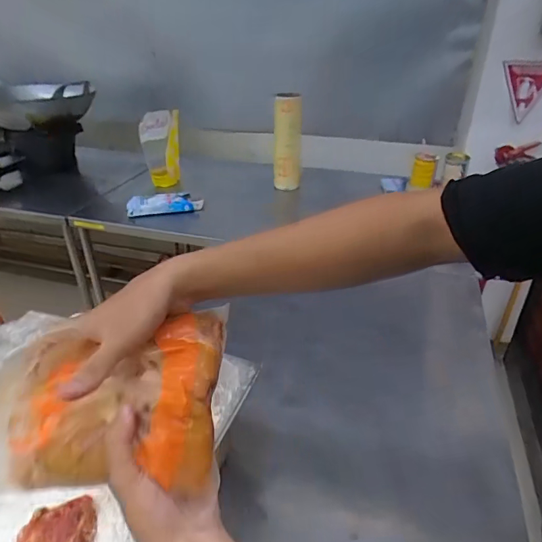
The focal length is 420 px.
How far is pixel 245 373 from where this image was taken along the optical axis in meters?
0.570

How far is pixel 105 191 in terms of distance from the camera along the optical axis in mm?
1892

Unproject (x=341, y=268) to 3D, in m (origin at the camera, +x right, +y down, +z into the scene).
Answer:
(0.064, -0.002, 0.384)

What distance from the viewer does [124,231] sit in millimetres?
1341

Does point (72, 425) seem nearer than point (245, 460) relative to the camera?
Yes

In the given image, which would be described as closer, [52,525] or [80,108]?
[52,525]

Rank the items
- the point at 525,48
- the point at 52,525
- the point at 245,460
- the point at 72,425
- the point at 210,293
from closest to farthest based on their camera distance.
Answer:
the point at 72,425
the point at 210,293
the point at 52,525
the point at 245,460
the point at 525,48

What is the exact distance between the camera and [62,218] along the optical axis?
1363 mm

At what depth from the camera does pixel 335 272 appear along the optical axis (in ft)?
1.265

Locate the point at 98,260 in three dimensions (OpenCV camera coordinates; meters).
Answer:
(-1.107, -0.066, 2.731)

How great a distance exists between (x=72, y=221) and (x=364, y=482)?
115.4cm

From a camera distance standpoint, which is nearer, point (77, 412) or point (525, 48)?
point (77, 412)

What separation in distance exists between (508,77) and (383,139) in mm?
552

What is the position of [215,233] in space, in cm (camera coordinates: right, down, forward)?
(-19.7, -13.4, 150.5)

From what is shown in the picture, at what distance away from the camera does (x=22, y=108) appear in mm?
1514

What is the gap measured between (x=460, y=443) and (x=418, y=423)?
0.237 ft

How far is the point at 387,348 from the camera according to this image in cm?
83.0

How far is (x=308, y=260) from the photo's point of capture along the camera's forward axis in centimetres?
37.4

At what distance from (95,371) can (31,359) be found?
88 millimetres

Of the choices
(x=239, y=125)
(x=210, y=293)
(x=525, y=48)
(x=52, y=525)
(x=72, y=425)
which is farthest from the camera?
(x=239, y=125)

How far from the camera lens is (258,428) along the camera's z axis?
0.685 m

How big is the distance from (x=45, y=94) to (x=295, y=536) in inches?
76.34

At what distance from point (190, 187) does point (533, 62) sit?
1188mm
